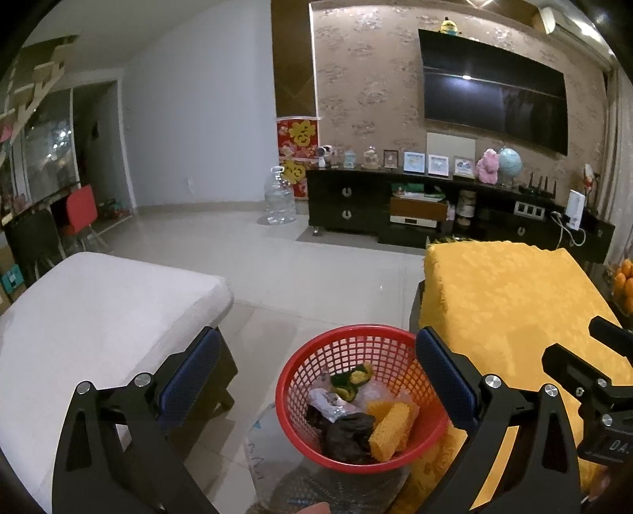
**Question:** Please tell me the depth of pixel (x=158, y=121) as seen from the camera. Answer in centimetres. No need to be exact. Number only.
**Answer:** 196

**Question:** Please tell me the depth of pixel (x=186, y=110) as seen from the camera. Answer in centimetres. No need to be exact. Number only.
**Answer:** 183

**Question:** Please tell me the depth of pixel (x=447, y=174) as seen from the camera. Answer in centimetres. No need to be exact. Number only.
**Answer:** 119

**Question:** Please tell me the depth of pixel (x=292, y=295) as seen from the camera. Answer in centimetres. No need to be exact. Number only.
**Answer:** 107

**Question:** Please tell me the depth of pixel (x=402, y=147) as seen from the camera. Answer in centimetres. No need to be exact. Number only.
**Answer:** 153

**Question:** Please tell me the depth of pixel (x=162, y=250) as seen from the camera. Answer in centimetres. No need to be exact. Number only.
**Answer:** 159

